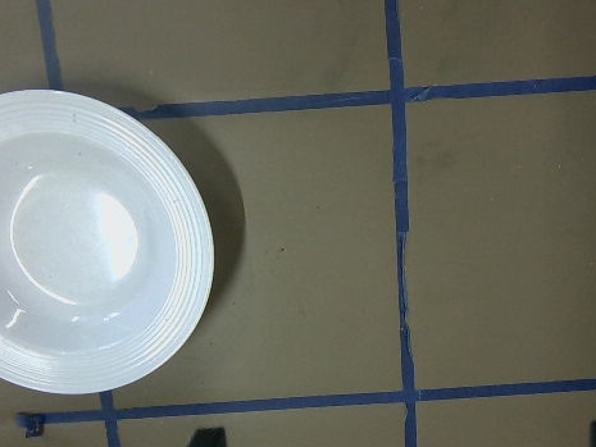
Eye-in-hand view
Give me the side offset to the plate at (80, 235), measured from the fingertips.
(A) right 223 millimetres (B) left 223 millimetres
(B)
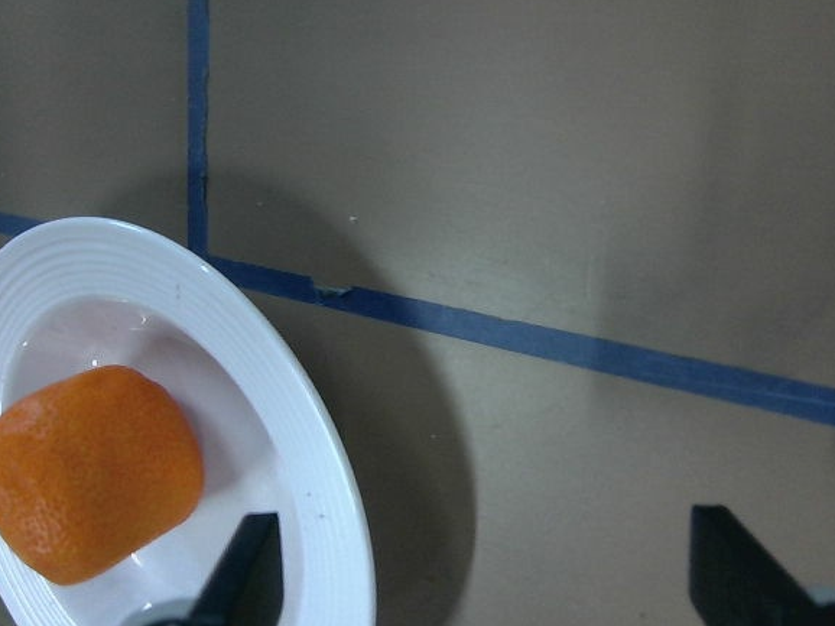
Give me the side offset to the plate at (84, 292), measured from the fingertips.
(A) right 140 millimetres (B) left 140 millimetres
(B)
